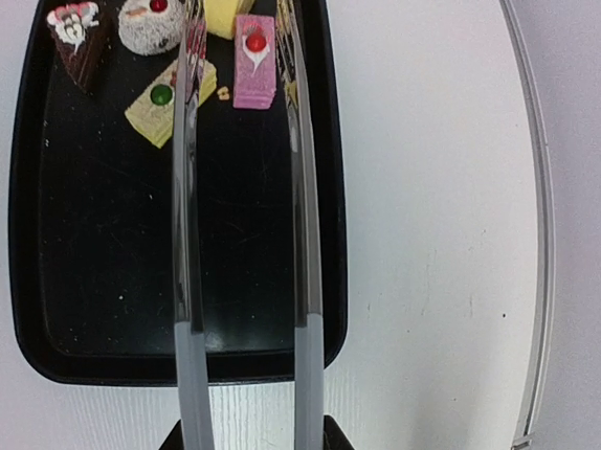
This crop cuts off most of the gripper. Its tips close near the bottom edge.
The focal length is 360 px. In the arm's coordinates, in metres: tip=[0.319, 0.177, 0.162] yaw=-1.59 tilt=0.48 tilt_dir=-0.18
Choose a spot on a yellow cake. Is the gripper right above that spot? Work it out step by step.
Yellow cake: at (163, 105)
Going straight down, the gripper lands at: (237, 327)
Error right in the image ~ -0.048 m
Error up in the image ~ 0.149 m
Image right, in the arm's axes = (cos(yaw), sin(yaw)) = (cos(-1.59), sin(-1.59)) = (-0.019, -1.000)
Image up, in the arm's axes = (-sin(yaw), cos(yaw)) = (1.000, -0.019)
Move = error right * image right + error up * image up = -0.048 * (-0.019, -1.000) + 0.149 * (1.000, -0.019) = (0.150, 0.045) m
Goal = tip + move = (0.319, 0.177) + (0.150, 0.045) = (0.469, 0.222) m
Length of the move = sqrt(0.150**2 + 0.045**2) = 0.157 m
Lined up (within 0.02 m)? 0.157 >= 0.02, so no
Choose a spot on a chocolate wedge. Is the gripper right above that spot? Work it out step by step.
Chocolate wedge: at (78, 42)
Going straight down, the gripper lands at: (237, 327)
Error right in the image ~ -0.119 m
Error up in the image ~ 0.210 m
Image right, in the arm's axes = (cos(yaw), sin(yaw)) = (cos(-1.59), sin(-1.59)) = (-0.019, -1.000)
Image up, in the arm's axes = (-sin(yaw), cos(yaw)) = (1.000, -0.019)
Move = error right * image right + error up * image up = -0.119 * (-0.019, -1.000) + 0.210 * (1.000, -0.019) = (0.212, 0.115) m
Goal = tip + move = (0.319, 0.177) + (0.212, 0.115) = (0.531, 0.292) m
Length of the move = sqrt(0.212**2 + 0.115**2) = 0.241 m
Lined up (within 0.02 m)? 0.241 >= 0.02, so no
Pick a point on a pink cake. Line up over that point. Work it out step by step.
Pink cake: at (253, 47)
Going straight down, the gripper lands at: (237, 327)
Error right in the image ~ 0.010 m
Error up in the image ~ 0.193 m
Image right, in the arm's axes = (cos(yaw), sin(yaw)) = (cos(-1.59), sin(-1.59)) = (-0.019, -1.000)
Image up, in the arm's axes = (-sin(yaw), cos(yaw)) = (1.000, -0.019)
Move = error right * image right + error up * image up = 0.010 * (-0.019, -1.000) + 0.193 * (1.000, -0.019) = (0.193, -0.014) m
Goal = tip + move = (0.319, 0.177) + (0.193, -0.014) = (0.512, 0.163) m
Length of the move = sqrt(0.193**2 + (-0.014)**2) = 0.194 m
Lined up to begin with (within 0.02 m)? 0.194 >= 0.02, so no
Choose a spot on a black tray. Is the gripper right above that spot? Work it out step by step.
Black tray: at (88, 345)
Going straight down, the gripper lands at: (237, 327)
Error right in the image ~ -0.115 m
Error up in the image ~ -0.015 m
Image right, in the arm's axes = (cos(yaw), sin(yaw)) = (cos(-1.59), sin(-1.59)) = (-0.019, -1.000)
Image up, in the arm's axes = (-sin(yaw), cos(yaw)) = (1.000, -0.019)
Move = error right * image right + error up * image up = -0.115 * (-0.019, -1.000) + (-0.015) * (1.000, -0.019) = (-0.013, 0.115) m
Goal = tip + move = (0.319, 0.177) + (-0.013, 0.115) = (0.306, 0.292) m
Length of the move = sqrt((-0.013)**2 + 0.115**2) = 0.116 m
Lined up (within 0.02 m)? 0.116 >= 0.02, so no
